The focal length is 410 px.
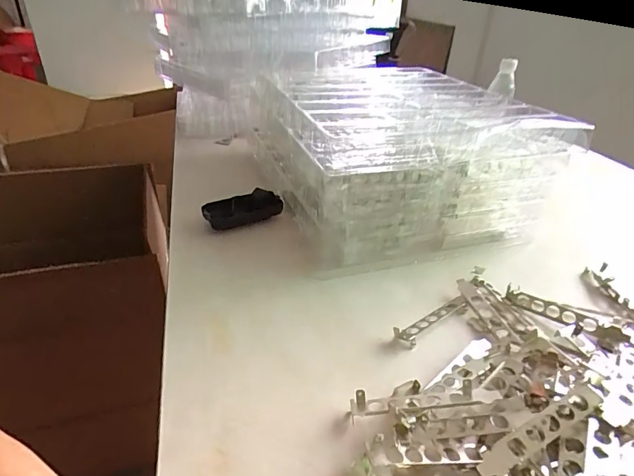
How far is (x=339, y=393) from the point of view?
0.37 metres

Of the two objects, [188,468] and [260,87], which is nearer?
[188,468]

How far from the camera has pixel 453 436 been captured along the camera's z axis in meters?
0.33

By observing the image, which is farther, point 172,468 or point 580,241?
point 580,241

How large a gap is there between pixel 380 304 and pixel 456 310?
0.277 ft

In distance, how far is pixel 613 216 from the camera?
520 millimetres

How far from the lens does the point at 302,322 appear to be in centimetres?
46.4

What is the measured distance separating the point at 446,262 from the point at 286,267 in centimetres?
20.9

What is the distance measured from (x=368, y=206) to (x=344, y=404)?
0.24 metres

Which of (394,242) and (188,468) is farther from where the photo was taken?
(394,242)

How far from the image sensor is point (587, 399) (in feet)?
1.06

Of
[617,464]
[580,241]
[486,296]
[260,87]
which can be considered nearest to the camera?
[617,464]

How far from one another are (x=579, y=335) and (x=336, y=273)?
0.26 m

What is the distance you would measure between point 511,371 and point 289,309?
0.788 feet

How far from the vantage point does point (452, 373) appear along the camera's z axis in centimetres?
36.8

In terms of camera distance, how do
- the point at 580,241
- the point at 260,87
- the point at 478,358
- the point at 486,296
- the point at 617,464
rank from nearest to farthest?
the point at 617,464
the point at 478,358
the point at 486,296
the point at 580,241
the point at 260,87

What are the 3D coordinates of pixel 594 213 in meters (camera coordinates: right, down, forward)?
(0.362, -0.032, 0.541)

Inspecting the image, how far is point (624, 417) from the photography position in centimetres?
31.1

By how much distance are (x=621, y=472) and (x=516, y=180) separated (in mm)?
351

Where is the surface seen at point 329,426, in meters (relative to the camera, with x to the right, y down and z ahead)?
(0.010, 0.155, 0.341)

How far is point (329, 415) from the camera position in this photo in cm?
35.1

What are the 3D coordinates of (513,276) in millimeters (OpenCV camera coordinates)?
(250, 50, 529)

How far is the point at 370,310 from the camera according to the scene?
0.47 meters
